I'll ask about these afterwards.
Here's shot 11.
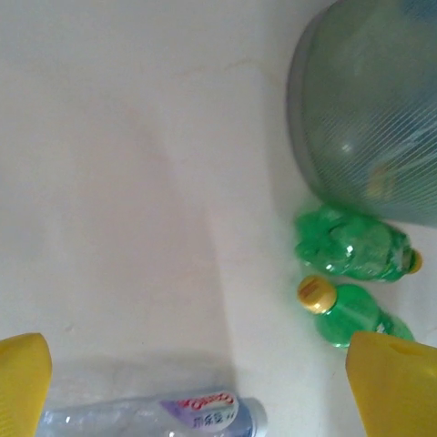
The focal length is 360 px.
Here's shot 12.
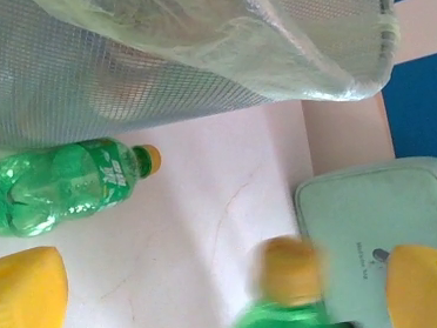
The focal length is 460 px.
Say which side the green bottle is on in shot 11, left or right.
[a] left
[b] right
[b] right
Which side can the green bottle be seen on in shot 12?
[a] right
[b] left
[b] left
